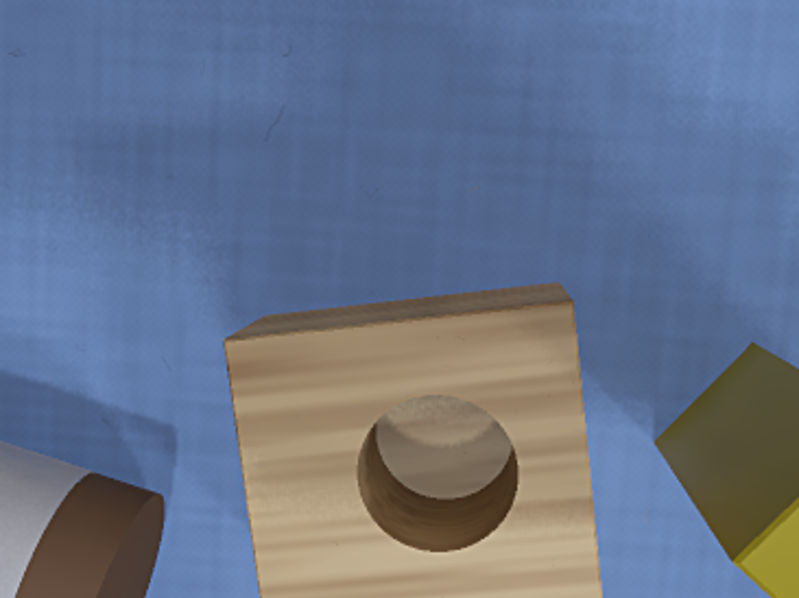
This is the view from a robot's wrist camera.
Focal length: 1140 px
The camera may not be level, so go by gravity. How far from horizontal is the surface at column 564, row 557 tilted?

0°

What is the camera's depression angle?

83°

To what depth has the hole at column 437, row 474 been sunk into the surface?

1.5 inches

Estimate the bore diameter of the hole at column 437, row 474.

1.2 inches

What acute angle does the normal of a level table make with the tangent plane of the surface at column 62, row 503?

25°

